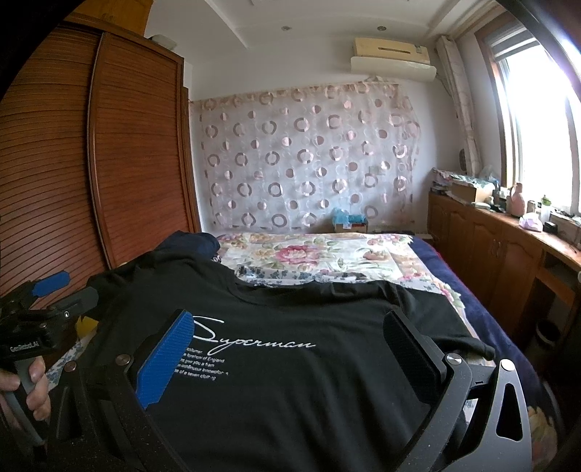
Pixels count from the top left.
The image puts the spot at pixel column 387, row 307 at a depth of 0.343 m.
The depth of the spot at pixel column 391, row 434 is 0.143 m.
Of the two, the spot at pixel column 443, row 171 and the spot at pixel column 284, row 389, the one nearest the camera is the spot at pixel column 284, row 389.
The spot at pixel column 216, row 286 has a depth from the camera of 0.418 m.
